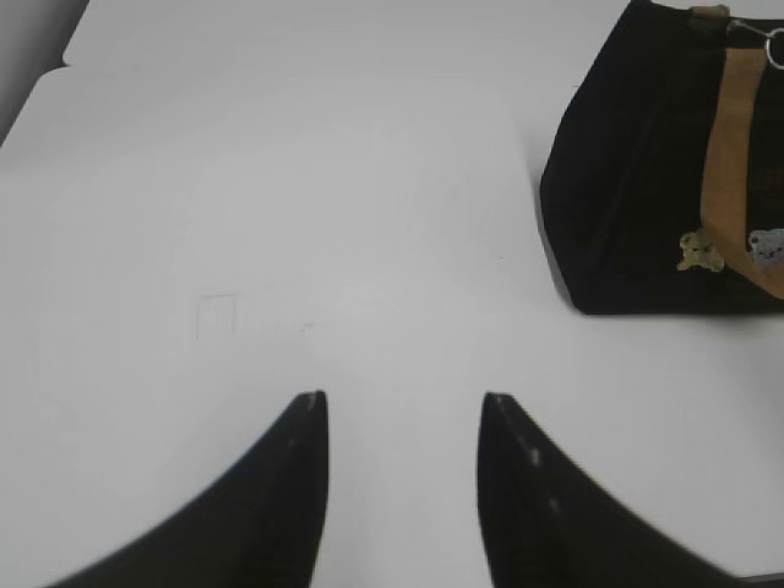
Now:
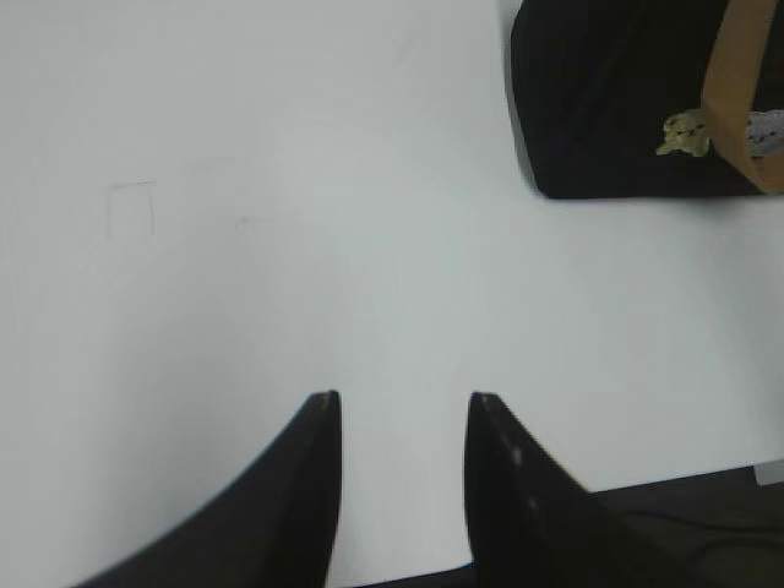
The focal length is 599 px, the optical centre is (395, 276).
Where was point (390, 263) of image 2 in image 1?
[439, 365]
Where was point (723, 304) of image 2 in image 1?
[761, 411]
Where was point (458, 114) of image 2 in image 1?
[499, 245]
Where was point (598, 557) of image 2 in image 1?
on the gripper
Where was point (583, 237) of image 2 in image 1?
[618, 347]
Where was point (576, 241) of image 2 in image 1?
[612, 351]
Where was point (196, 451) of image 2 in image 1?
hidden
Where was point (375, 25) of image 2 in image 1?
[427, 178]
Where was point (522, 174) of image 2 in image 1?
[558, 293]
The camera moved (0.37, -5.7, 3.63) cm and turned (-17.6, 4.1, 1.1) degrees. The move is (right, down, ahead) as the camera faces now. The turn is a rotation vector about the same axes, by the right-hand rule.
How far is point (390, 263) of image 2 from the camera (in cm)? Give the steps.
Match in image 1: (439, 365)
Lens distortion: small
Without the rotation = (439, 365) rotated by (17.6, -4.1, -1.1) degrees = (396, 179)
Disparity in y = 179 - 263 = -84 px
Pixels from centre = 179 - 276 = -97 px
Depth = (focal length · move down - pixels from centre · move ahead) / disparity = (599 · (-5.7) - (-97) · 3.63) / (-84) = (-3414.3 - (-352.11)) / (-84) = -3062.19 / (-84) = 36.5 cm
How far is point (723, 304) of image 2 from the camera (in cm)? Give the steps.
Match in image 1: (761, 411)
Lens distortion: small
Without the rotation = (761, 411) rotated by (17.6, -4.1, -1.1) degrees = (699, 217)
Disparity in y = 217 - 304 = -87 px
Pixels from centre = 217 - 276 = -59 px
Depth = (focal length · move down - pixels from centre · move ahead) / disparity = (599 · (-5.7) - (-59) · 3.63) / (-87) = (-3414.3 - (-214.17)) / (-87) = -3200.13 / (-87) = 36.8 cm
